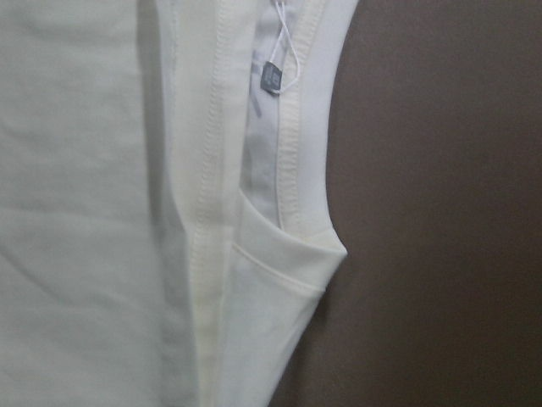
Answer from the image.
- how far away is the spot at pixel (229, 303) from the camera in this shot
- 0.197 meters.
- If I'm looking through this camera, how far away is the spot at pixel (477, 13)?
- 0.229 meters.
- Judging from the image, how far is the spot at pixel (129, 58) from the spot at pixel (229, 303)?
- 0.131 meters.
